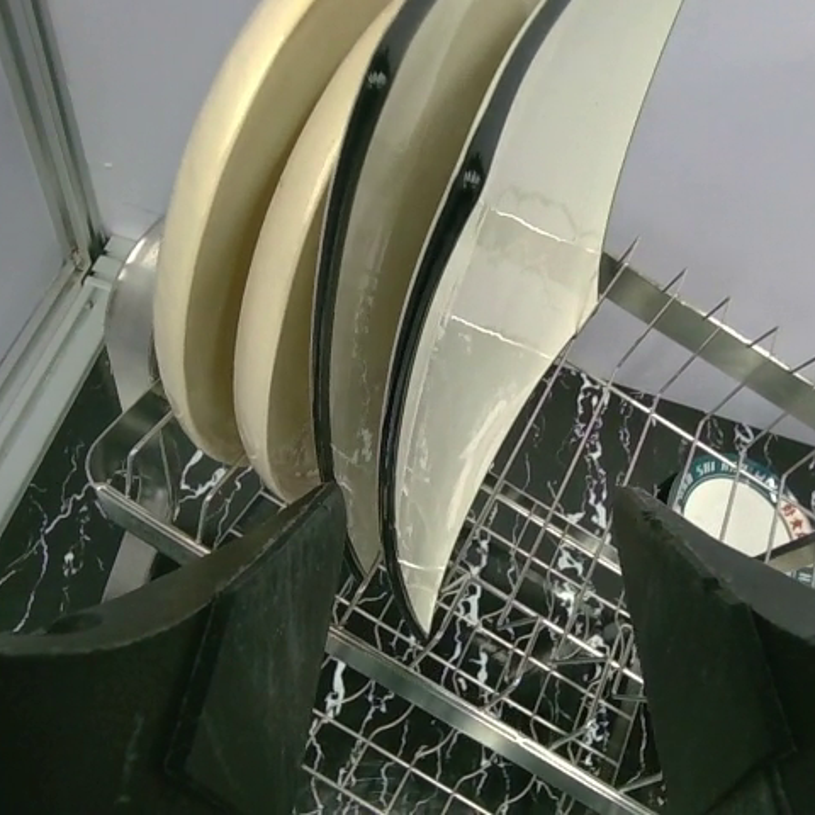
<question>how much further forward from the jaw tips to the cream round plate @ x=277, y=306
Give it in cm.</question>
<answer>4.3 centimeters</answer>
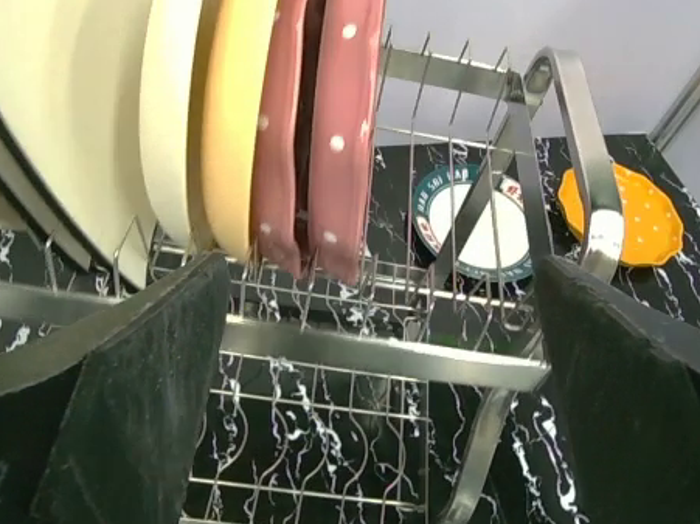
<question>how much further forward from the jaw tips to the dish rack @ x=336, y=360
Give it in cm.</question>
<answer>4.9 centimeters</answer>
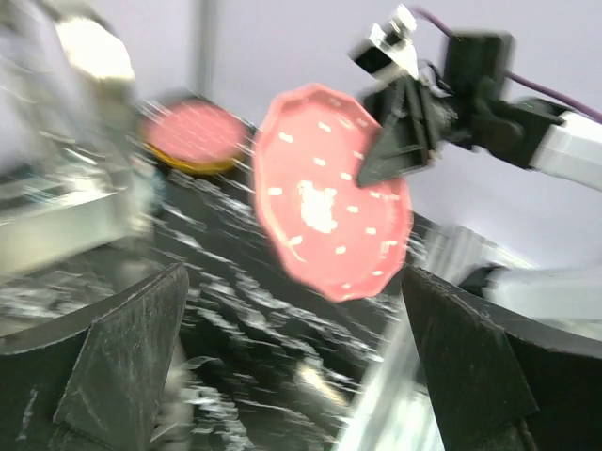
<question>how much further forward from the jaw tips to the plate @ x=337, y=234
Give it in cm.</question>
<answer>14.5 centimeters</answer>
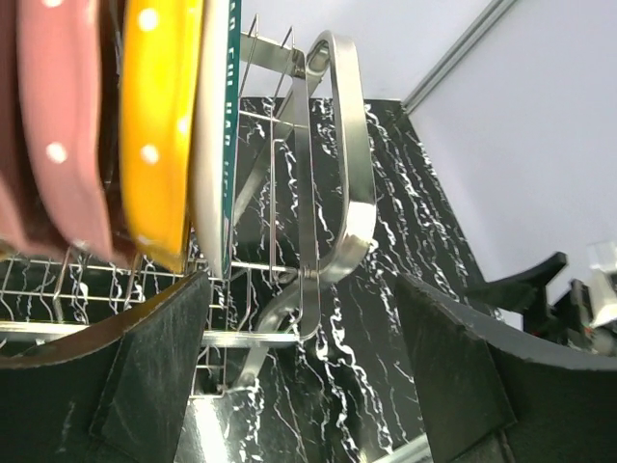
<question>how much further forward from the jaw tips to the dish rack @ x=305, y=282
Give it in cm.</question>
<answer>5.8 centimeters</answer>
